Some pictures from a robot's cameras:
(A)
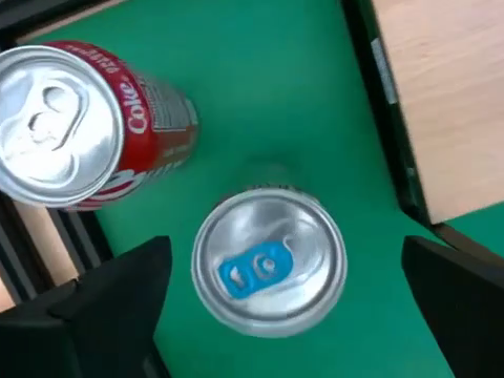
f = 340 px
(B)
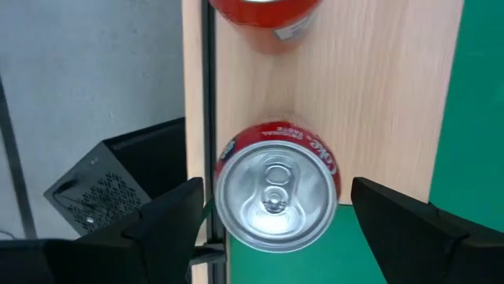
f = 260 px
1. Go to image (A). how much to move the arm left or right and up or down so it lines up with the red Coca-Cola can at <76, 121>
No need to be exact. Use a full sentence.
0.07 meters to the left and 0.04 meters up should do it.
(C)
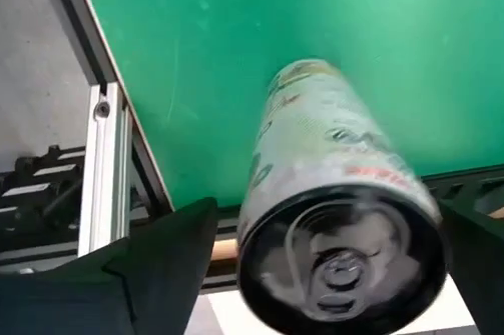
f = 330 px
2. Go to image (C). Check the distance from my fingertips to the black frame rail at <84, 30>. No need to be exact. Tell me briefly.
The black frame rail at <84, 30> is 0.18 meters away.
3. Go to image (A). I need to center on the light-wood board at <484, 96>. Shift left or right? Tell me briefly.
Right.
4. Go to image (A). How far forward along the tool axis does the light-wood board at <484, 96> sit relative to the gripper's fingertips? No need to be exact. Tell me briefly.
0.09 meters in the pointing direction.
